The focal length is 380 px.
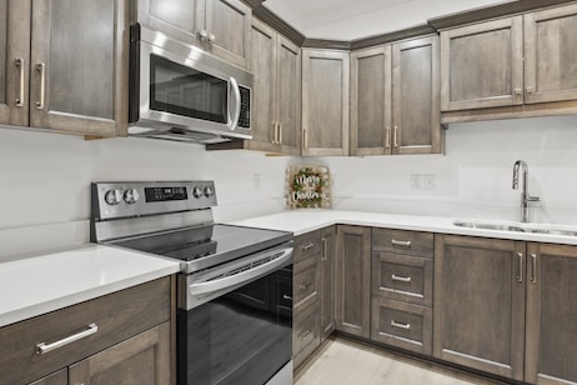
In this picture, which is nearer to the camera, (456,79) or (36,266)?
(36,266)

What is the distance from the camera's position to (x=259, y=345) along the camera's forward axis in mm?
1774

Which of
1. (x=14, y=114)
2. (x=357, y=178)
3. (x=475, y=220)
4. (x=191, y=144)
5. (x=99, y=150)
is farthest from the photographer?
(x=357, y=178)

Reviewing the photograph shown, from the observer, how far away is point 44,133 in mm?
1508

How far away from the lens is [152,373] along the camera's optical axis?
1291 millimetres

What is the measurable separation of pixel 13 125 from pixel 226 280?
0.92m

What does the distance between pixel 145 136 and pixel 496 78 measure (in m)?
2.17

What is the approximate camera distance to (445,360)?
2.41m

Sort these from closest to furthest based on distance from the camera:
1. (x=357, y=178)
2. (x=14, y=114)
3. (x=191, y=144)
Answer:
1. (x=14, y=114)
2. (x=191, y=144)
3. (x=357, y=178)

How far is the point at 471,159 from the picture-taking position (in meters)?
2.81

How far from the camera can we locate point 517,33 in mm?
2365

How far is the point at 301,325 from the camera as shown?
231 cm

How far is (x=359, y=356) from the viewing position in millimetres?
2581

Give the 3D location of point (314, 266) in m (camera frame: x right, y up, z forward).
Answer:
(0.16, -0.47, 2.46)

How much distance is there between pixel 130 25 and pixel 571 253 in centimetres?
241

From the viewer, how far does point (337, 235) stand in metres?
2.70

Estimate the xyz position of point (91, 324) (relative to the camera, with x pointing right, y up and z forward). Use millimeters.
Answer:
(-578, -385, 1092)

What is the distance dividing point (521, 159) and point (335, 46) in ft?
5.09

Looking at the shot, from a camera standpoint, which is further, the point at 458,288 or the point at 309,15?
the point at 309,15

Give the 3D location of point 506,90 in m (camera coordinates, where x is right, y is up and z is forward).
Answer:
(1.36, 0.64, 2.42)

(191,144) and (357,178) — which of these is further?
(357,178)

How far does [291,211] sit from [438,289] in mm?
1230

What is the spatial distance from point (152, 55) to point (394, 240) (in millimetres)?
1821
